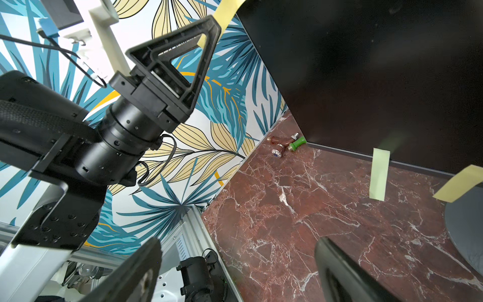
[INFO] gap fingertips the yellow note at 379,169: 268 mm
